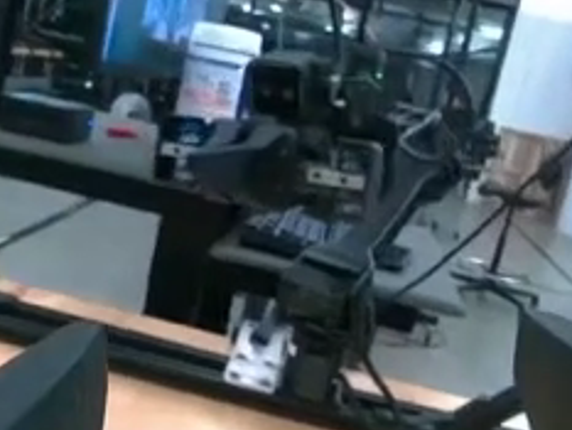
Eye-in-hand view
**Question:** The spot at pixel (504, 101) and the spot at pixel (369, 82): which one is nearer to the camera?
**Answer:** spot at pixel (369, 82)

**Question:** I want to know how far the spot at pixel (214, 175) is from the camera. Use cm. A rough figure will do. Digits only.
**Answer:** 53

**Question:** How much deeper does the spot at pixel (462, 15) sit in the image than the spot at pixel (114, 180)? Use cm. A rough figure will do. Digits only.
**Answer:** 416

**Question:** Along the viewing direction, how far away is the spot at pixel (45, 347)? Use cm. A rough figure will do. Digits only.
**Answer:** 9

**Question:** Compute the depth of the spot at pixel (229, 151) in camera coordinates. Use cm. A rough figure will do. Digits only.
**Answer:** 53

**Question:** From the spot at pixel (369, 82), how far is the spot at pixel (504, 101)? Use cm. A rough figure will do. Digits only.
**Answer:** 504

